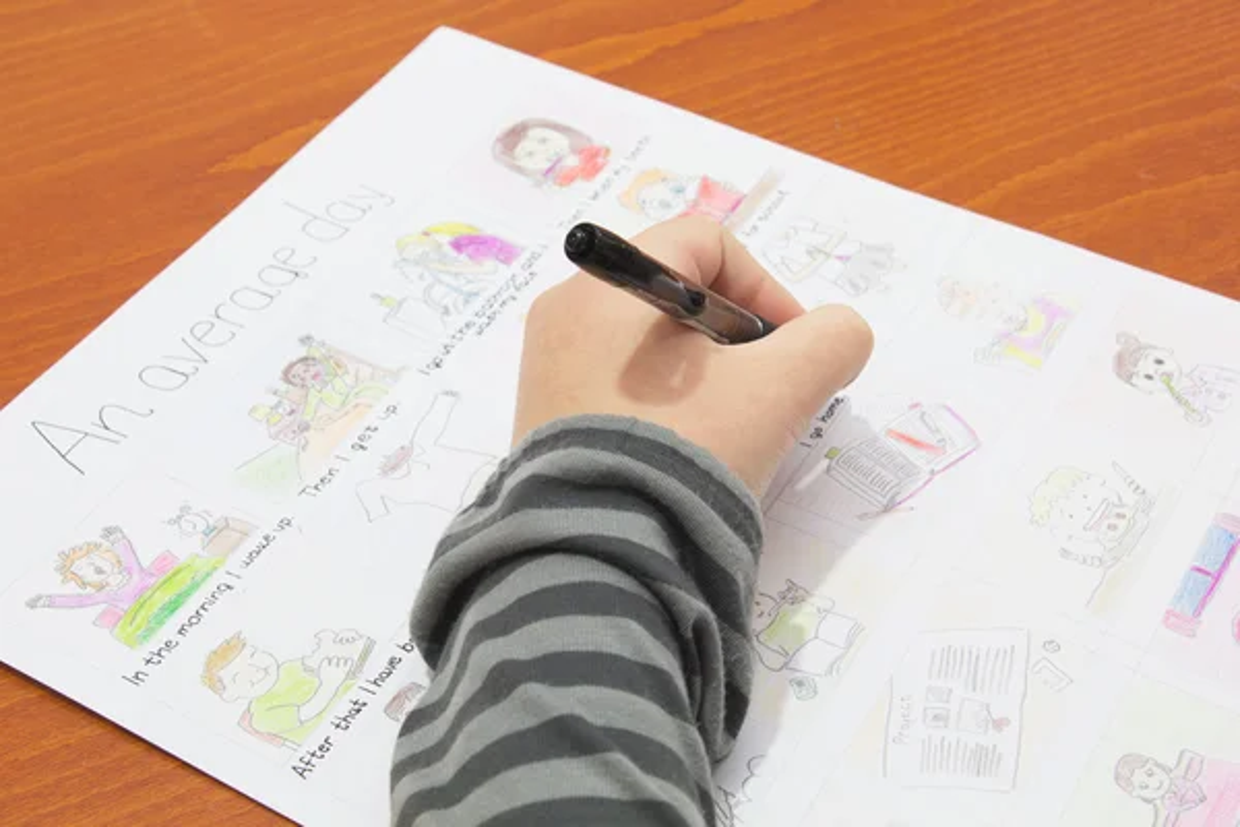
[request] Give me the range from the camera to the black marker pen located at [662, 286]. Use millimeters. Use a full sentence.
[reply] The camera is separated from the black marker pen located at [662, 286] by 474mm.
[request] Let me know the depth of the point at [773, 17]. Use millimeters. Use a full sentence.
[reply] The point at [773, 17] lies at roughly 648mm from the camera.
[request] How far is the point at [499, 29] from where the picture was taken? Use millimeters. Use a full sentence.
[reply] The point at [499, 29] sits 661mm from the camera.
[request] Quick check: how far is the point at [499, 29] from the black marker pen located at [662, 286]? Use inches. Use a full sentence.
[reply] A string stretched from the point at [499, 29] to the black marker pen located at [662, 286] would measure 8.7in.
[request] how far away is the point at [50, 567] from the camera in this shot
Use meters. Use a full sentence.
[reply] The camera sees the point at [50, 567] at a depth of 0.516m.
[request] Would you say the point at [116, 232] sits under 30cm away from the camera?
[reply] No.
